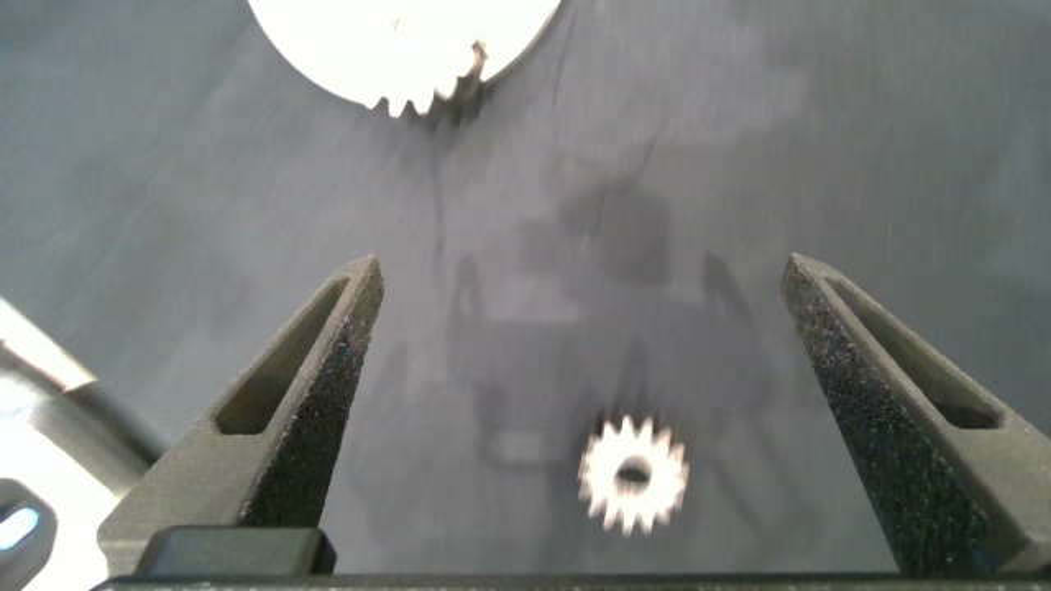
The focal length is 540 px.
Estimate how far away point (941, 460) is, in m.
0.07
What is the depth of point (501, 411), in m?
0.24
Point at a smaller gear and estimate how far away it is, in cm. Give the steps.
Position in the image: (633, 467)
Endpoints: (582, 464), (683, 487)
Span in the image = sqrt((683 - 582)**2 + (487 - 464)**2) = 104 px
Actual span ~ 4.0 cm
Depth = focal length * actual span / span in the image = 540 * 4.0 / 104 = 20.8 cm
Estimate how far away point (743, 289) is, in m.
0.21
